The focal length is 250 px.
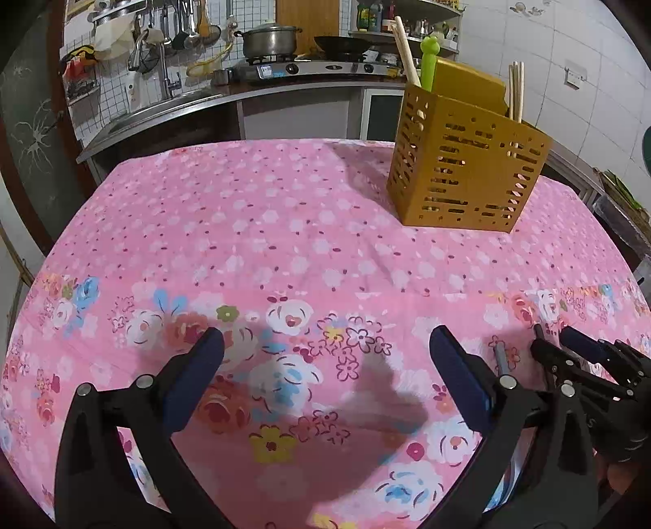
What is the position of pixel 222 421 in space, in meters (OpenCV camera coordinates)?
(-0.059, 0.093, 0.114)

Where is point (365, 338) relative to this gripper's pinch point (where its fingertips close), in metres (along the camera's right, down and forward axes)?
(0.027, 0.017, 0.027)

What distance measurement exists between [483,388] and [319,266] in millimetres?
149

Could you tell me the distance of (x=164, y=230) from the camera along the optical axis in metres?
0.215

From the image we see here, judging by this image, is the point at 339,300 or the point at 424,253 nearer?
the point at 339,300

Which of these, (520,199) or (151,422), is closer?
(151,422)

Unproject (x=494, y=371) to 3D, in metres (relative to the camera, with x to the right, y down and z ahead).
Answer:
(0.120, 0.080, 0.137)

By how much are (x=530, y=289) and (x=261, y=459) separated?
264 mm

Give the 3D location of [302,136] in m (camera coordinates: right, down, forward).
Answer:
(-0.103, -0.564, 1.052)

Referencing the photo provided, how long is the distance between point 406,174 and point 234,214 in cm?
17.3

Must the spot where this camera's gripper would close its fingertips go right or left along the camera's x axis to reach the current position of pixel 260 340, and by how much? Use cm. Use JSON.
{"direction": "left", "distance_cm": 4.1}

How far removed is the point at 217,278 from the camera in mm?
181

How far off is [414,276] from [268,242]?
0.124 meters

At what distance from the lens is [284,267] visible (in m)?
0.193

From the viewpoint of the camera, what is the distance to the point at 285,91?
2.769 feet

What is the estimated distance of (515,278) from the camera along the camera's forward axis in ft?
0.640

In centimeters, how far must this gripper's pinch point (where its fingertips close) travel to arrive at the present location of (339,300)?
4.7

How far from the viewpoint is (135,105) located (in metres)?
0.792

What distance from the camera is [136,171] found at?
30.6 centimetres

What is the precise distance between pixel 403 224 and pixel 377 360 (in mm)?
141

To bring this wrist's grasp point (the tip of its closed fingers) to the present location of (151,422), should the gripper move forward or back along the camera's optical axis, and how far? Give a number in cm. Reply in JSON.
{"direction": "back", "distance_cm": 8.5}

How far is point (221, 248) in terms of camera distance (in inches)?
8.01

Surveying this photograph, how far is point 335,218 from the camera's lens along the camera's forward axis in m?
0.235

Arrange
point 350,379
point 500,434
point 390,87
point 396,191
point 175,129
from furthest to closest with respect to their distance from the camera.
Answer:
point 390,87
point 175,129
point 396,191
point 350,379
point 500,434

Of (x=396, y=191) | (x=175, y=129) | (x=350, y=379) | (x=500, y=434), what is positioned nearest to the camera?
(x=500, y=434)

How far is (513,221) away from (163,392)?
13.29 inches

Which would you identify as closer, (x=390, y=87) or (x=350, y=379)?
(x=350, y=379)
